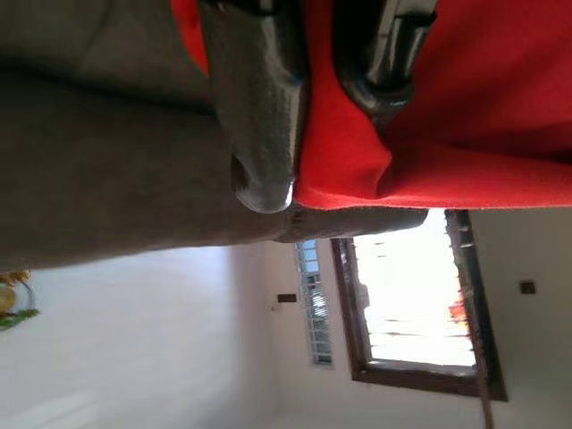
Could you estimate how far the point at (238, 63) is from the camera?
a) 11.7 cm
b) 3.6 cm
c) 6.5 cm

c)

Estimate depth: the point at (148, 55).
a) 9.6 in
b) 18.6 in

b)

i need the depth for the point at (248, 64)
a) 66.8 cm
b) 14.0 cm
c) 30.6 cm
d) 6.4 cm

d)

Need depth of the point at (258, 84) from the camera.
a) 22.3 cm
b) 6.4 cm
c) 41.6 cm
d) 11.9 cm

b)

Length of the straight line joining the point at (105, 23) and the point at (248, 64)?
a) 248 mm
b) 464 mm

b)

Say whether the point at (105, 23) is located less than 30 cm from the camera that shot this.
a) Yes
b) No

b)

